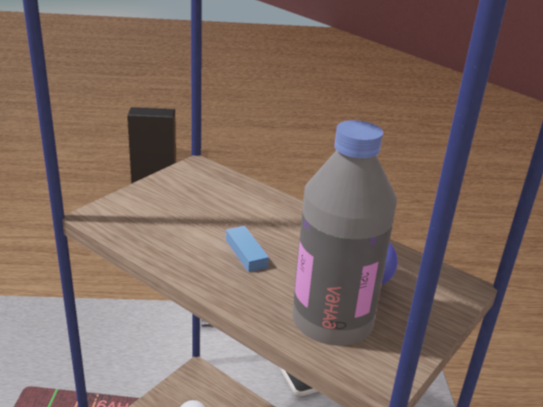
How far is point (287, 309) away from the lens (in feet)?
1.656

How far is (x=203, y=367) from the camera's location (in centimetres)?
86.5

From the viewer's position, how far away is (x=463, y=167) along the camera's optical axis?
317 mm

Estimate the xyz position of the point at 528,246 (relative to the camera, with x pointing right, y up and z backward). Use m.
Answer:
(1.011, -0.171, -2.533)

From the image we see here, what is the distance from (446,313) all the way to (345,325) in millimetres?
100

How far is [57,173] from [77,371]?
0.242 metres

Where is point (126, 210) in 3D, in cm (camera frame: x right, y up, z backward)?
(-14.0, -0.7, -61.4)

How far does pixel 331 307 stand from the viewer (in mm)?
455

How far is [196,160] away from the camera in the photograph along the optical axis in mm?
712

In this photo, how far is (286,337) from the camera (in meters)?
0.478

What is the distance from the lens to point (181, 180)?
0.670 metres

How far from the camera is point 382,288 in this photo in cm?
53.5

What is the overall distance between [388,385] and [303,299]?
84 mm

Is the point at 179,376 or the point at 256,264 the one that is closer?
the point at 256,264

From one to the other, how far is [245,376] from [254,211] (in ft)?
1.124

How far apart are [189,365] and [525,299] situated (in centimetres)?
170.4

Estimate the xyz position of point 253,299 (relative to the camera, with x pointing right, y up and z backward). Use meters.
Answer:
(-0.015, -0.077, -0.512)

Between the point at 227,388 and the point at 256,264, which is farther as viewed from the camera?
the point at 227,388

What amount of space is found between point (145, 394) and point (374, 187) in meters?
0.526

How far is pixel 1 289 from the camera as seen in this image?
2117 mm
